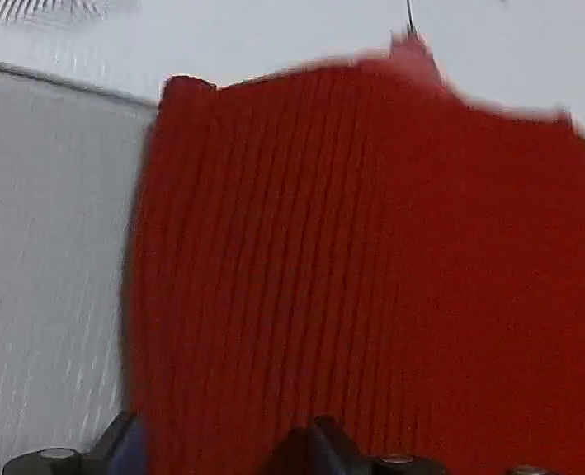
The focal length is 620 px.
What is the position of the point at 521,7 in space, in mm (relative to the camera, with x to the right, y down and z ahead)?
(177, -177, 427)

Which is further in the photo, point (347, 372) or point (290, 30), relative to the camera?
point (290, 30)

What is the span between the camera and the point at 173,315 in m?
0.200

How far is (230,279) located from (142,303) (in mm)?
31

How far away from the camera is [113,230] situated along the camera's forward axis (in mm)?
215

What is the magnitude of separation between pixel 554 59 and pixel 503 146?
0.162 m

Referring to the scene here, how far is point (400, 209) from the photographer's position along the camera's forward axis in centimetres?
24.9

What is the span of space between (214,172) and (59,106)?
6.6cm

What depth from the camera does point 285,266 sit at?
0.720 feet

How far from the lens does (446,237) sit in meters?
0.257

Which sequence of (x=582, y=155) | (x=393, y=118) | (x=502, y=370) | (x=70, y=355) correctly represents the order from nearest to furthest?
(x=70, y=355), (x=502, y=370), (x=393, y=118), (x=582, y=155)

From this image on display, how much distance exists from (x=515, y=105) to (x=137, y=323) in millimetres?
275

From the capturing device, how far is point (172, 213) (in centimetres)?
21.9

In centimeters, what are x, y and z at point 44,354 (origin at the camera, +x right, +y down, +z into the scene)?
(-8.0, 3.7, 18.6)

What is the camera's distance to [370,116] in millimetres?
263

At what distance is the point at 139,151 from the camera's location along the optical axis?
0.232 metres

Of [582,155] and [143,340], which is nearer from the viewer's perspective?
[143,340]
